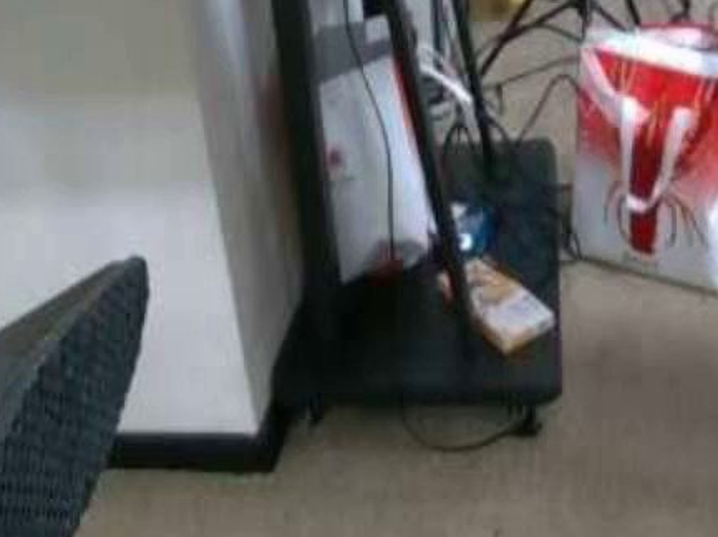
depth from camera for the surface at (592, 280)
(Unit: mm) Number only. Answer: 1371
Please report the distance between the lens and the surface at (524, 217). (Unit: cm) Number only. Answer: 138.6
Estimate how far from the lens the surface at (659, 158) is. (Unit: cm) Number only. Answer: 124.9
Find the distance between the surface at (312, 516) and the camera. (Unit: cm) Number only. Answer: 106.6
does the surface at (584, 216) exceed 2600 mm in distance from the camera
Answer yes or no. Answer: no
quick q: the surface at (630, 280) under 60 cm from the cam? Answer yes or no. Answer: no
